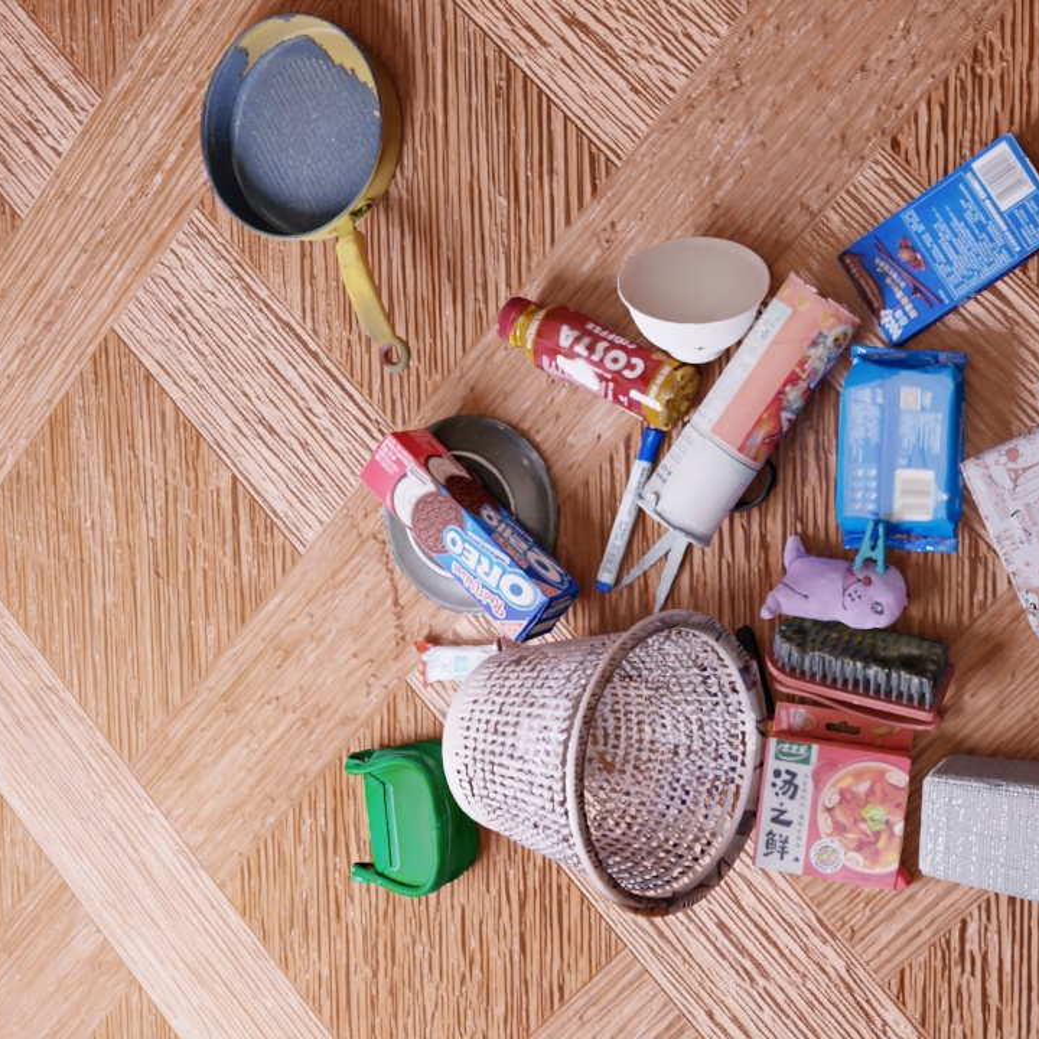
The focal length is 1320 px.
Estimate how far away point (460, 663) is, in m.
1.16
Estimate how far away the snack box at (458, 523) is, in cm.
112.0
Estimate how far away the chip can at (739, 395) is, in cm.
102.8
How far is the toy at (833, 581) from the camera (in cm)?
103.3
